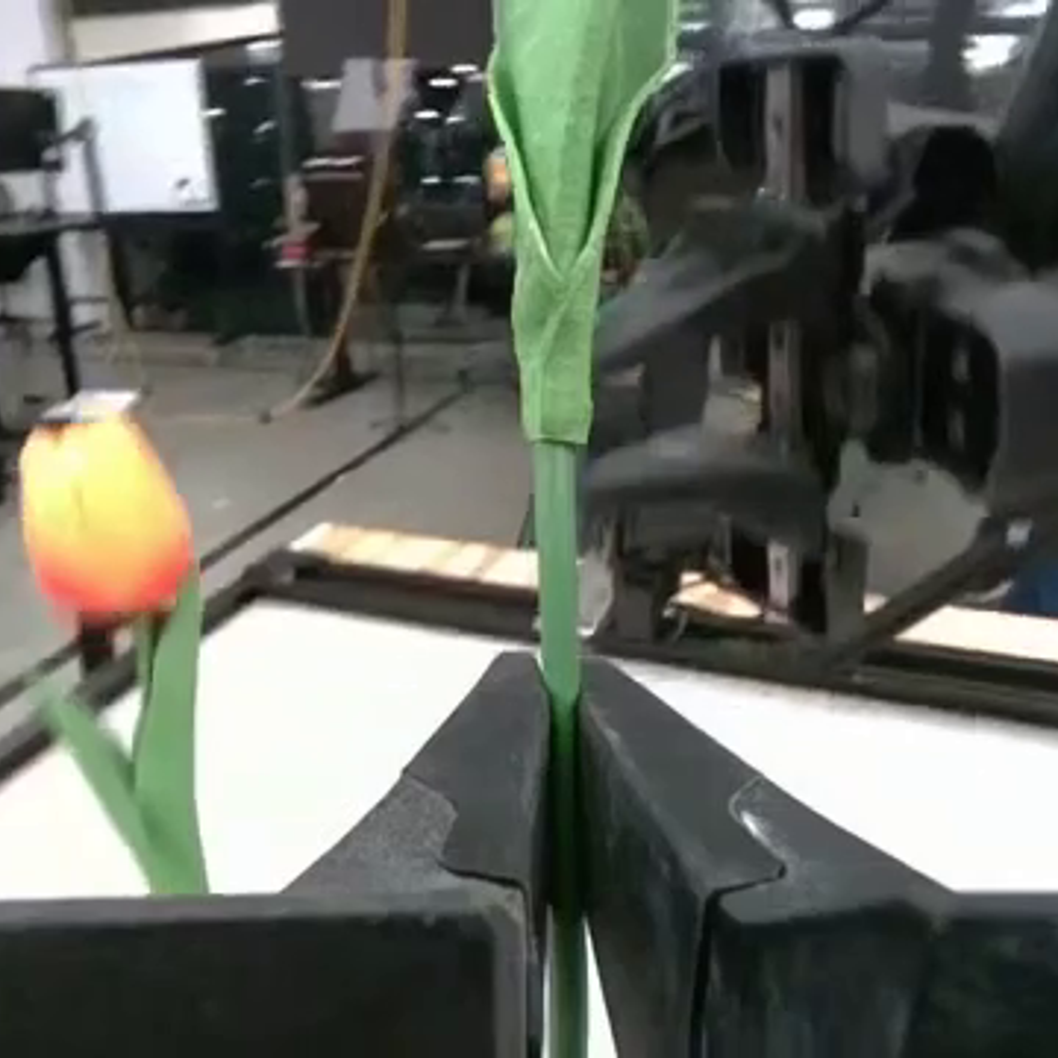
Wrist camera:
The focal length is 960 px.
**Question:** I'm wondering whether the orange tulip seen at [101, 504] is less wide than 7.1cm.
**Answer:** yes

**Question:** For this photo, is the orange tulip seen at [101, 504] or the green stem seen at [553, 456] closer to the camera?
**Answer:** the green stem

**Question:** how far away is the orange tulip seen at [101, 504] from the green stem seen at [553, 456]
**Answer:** about 15cm

